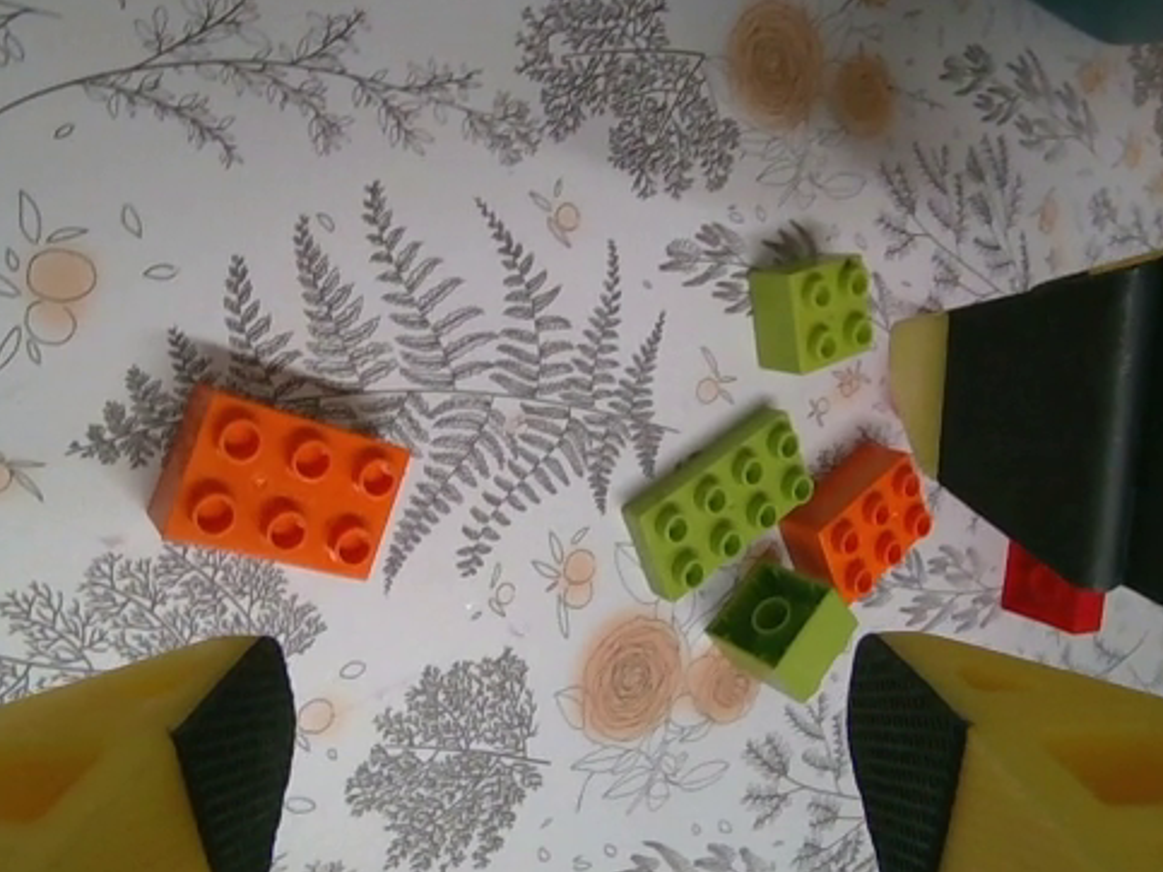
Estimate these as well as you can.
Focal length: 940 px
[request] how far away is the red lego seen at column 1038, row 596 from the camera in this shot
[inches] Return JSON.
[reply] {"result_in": 14.7}
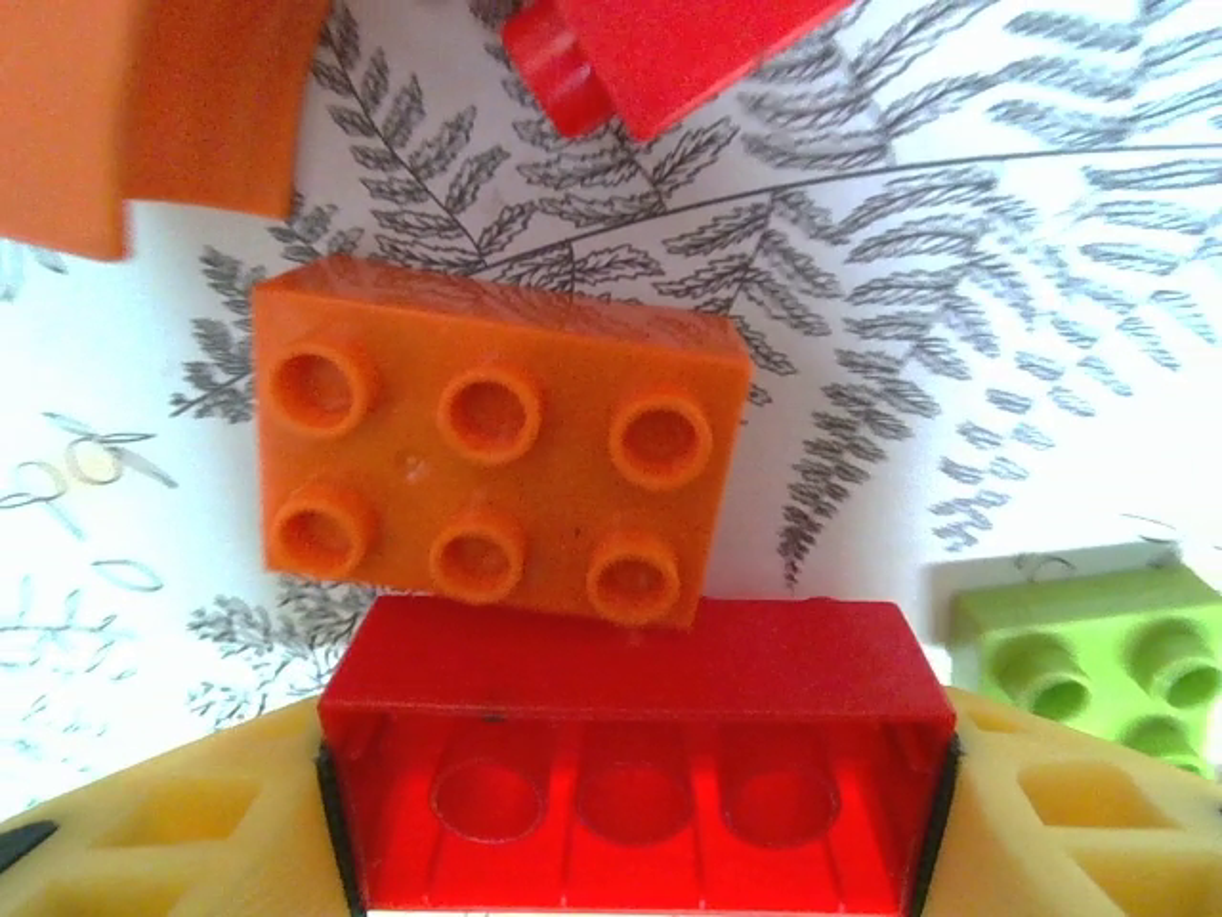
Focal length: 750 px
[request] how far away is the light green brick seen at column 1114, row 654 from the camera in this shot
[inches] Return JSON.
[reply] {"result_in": 3.7}
